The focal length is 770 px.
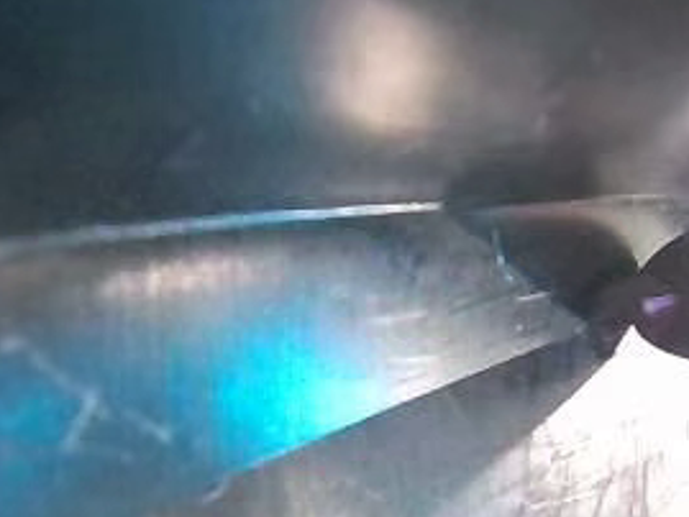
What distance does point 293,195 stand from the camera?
8.5 centimetres

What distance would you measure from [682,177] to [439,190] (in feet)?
0.08

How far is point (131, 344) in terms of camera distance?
0.250 ft

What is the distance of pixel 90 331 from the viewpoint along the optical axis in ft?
0.25

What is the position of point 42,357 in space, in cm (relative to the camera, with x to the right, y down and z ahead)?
(-2.8, 0.9, 7.2)

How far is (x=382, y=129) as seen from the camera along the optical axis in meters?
0.08

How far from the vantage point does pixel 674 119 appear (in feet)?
0.24

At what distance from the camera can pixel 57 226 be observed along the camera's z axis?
75mm

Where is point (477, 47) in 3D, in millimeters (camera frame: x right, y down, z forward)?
(12, -18, 69)

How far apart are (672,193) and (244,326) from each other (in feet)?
0.16

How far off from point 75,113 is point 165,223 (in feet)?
0.05

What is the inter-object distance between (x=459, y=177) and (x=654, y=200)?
0.071ft

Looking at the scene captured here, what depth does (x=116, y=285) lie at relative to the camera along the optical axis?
0.08m

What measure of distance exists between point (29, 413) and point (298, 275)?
0.03 metres

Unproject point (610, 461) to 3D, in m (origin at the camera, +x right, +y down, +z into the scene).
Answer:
(0.035, 0.026, 0.095)

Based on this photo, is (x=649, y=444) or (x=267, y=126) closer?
(x=267, y=126)

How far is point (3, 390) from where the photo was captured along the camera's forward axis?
0.229 feet

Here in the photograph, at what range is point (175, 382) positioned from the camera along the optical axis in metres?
0.08

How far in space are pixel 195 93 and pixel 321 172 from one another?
0.70 inches
